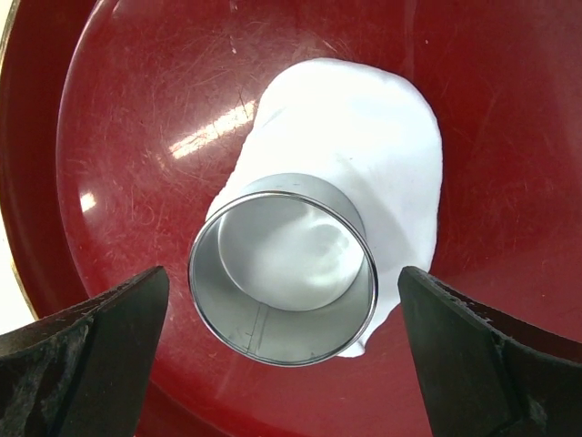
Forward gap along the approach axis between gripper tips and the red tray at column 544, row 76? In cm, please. 6.4
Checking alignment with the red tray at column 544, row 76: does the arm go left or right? right
